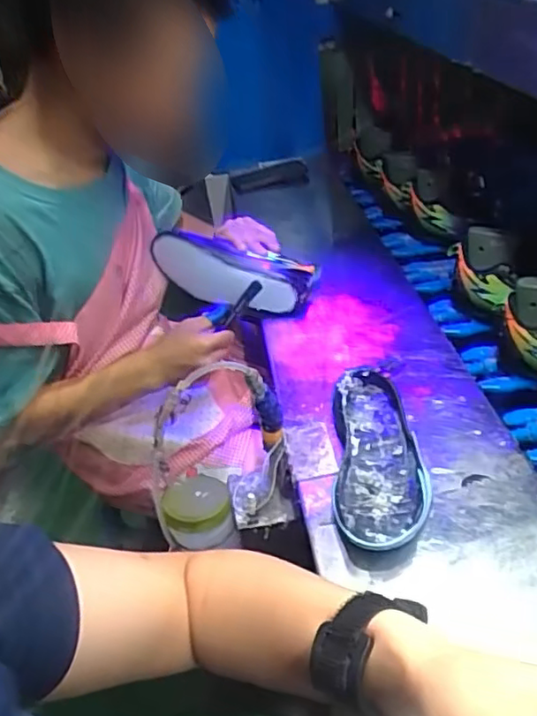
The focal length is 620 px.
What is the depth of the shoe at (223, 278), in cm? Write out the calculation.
Opposite edges: (150, 249), (308, 296)
Real span parallel to the image plane ~ 23.9 cm
Span in pixels = sqrt((308 - 150)**2 + (296 - 249)**2) = 165 px
Depth = focal length * real span / span in pixels = 620 * 23.9 / 165 = 89.8 cm
